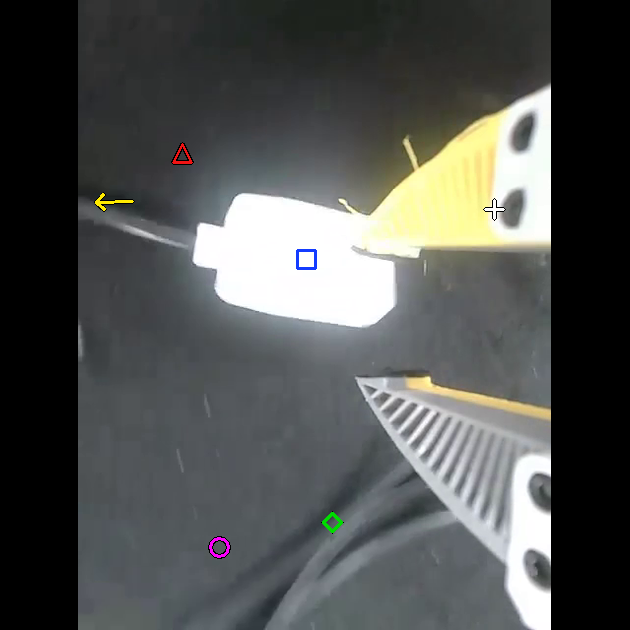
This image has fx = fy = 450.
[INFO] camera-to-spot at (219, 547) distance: 14 cm
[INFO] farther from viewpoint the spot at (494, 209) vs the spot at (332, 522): The spot at (332, 522)
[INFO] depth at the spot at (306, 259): 13 cm
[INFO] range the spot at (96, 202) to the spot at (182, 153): 3 cm
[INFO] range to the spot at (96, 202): 13 cm
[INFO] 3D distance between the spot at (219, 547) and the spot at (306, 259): 9 cm
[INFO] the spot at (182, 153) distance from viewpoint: 13 cm
